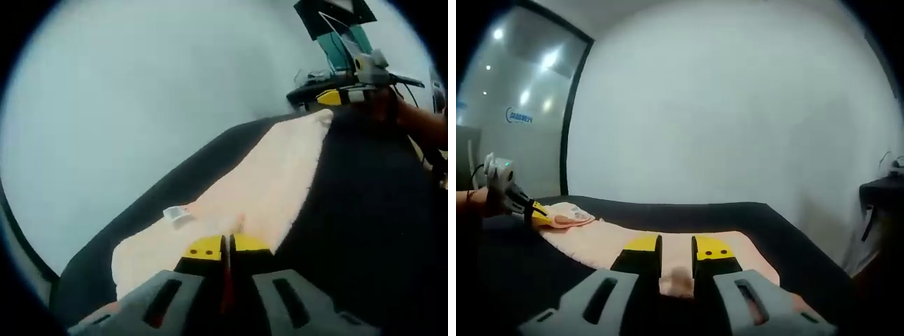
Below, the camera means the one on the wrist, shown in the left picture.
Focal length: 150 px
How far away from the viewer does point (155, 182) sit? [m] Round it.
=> approx. 0.52 meters
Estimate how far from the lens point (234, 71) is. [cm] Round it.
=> approx. 71 centimeters
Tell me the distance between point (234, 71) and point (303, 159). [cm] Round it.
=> approx. 74 centimeters
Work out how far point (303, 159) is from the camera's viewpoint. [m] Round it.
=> approx. 0.20 meters
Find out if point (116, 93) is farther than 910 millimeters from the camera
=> no
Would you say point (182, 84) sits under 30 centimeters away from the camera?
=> no
